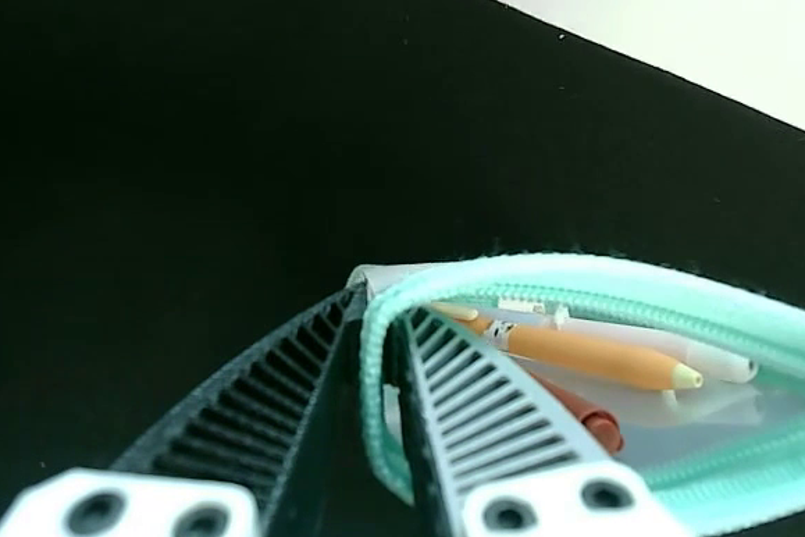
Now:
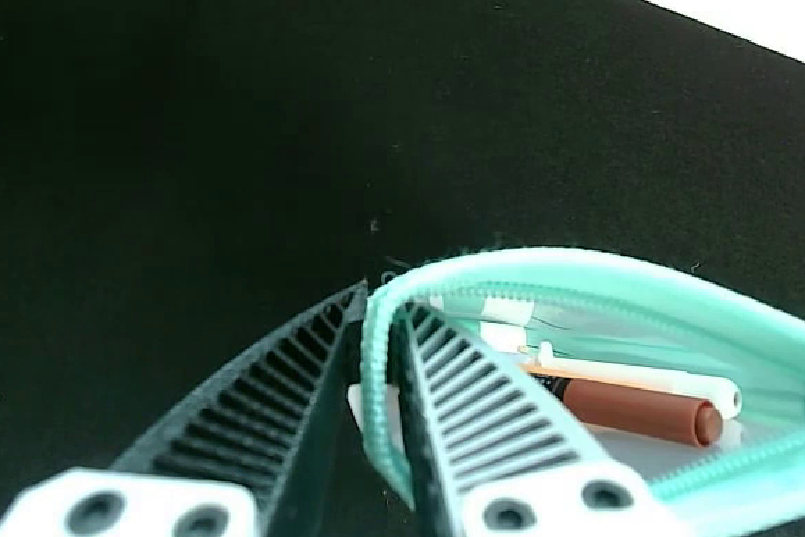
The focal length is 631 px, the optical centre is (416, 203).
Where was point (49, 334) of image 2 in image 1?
[100, 394]
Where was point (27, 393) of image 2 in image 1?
[73, 455]
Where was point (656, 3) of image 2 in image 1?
[716, 90]
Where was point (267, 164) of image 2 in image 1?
[329, 230]
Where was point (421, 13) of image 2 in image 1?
[487, 88]
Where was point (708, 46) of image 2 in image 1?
[766, 135]
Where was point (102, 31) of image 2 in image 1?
[178, 90]
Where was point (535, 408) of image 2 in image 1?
on the gripper
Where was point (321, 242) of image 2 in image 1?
hidden
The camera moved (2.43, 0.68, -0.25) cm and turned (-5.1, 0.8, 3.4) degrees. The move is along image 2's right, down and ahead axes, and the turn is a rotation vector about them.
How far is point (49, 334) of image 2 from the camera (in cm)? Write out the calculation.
Match in image 1: (100, 394)
Lens distortion: small
With the camera's turn undone = (100, 394) rotated by (5.1, -0.8, -3.4) degrees = (107, 353)
Disparity in x = 107 − 49 = 58 px
Pixels from centre = 107 − 416 = -309 px
Depth = (focal length × move right − pixels from centre × move ahead) ÷ disparity = (631 × 2.43 − (-309) × (-0.25)) ÷ 58 = (1533.33 − 77.25) ÷ 58 = 1456.08 ÷ 58 = 25.1 cm
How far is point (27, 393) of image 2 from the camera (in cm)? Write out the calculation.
Match in image 1: (73, 455)
Lens distortion: small
With the camera's turn undone = (73, 455) rotated by (5.1, -0.8, -3.4) degrees = (86, 413)
Disparity in x = 86 − 27 = 59 px
Pixels from centre = 86 − 416 = -330 px
Depth = (focal length × move right − pixels from centre × move ahead) ÷ disparity = (631 × 2.43 − (-330) × (-0.25)) ÷ 59 = (1533.33 − 82.5) ÷ 59 = 1450.83 ÷ 59 = 24.6 cm
